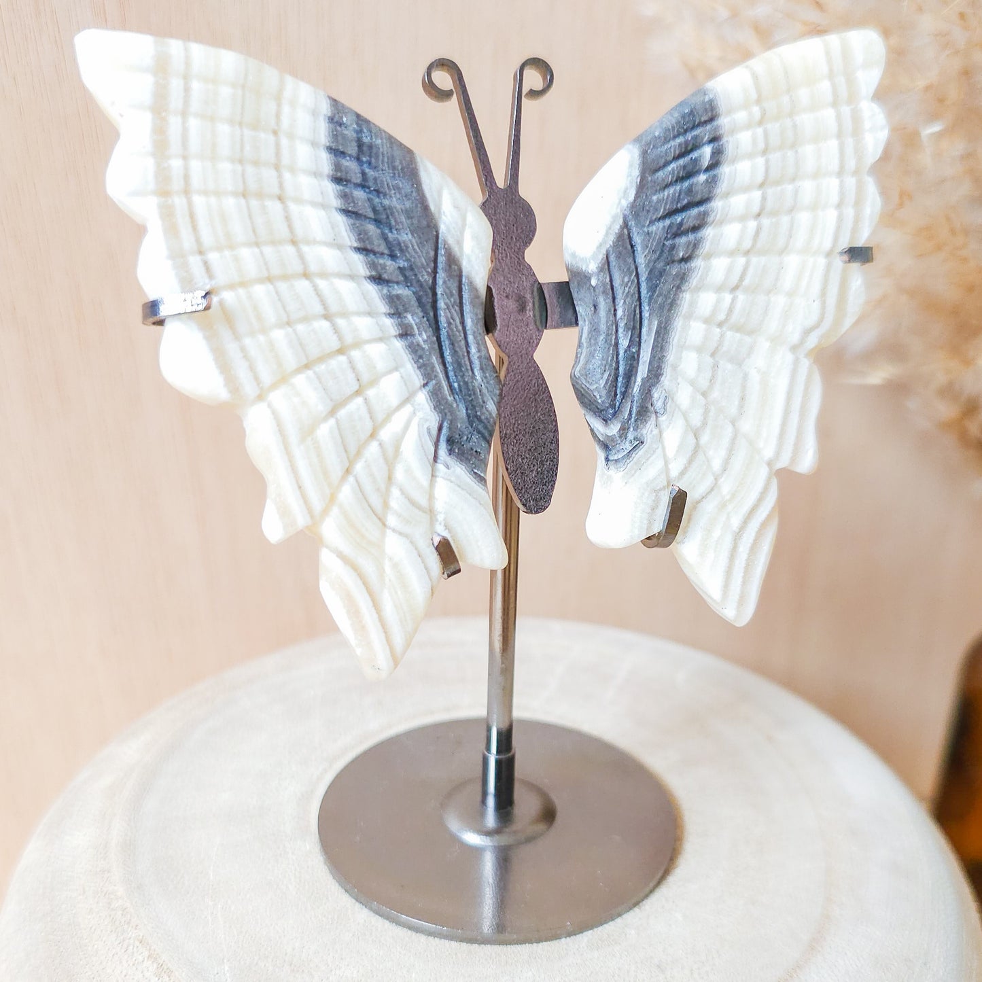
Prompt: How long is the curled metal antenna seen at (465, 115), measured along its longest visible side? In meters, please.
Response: about 0.022 meters

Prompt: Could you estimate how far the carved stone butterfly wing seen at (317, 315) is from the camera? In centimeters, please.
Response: about 19.2 centimeters

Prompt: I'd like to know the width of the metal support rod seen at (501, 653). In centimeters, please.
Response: about 0.4 centimeters

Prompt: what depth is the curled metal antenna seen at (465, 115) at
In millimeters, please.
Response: about 207 millimeters

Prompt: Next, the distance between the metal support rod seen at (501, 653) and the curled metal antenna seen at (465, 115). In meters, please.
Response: about 0.094 meters

